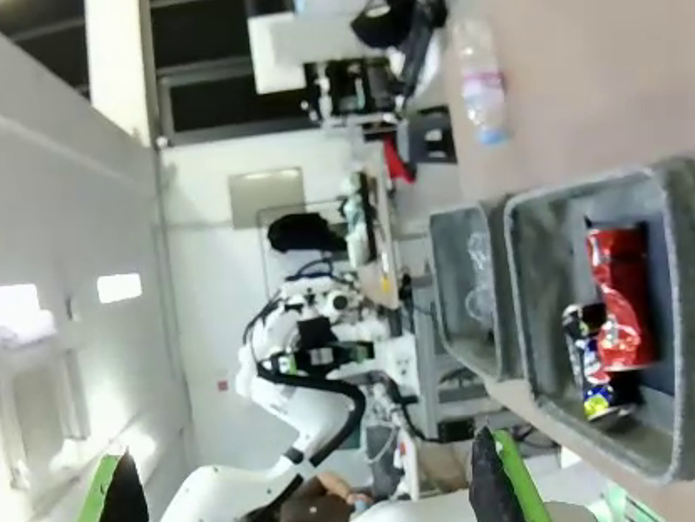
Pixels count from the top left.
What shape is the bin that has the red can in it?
It is a rectangular open-topped bin with rounded corners.
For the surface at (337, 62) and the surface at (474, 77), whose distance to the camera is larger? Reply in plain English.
The surface at (337, 62) is further away.
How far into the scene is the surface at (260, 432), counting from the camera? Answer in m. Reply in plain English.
Close to 5.74 m.
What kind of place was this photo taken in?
It looks like a robotics lab or workshop with white walls.
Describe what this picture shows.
A sideways view of a lab shows a table with a clear plastic bottle and two grey bins, one holding crushed cans, with a white robot arm in the background.
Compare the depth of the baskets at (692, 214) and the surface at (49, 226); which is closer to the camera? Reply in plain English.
Closer: the baskets at (692, 214)
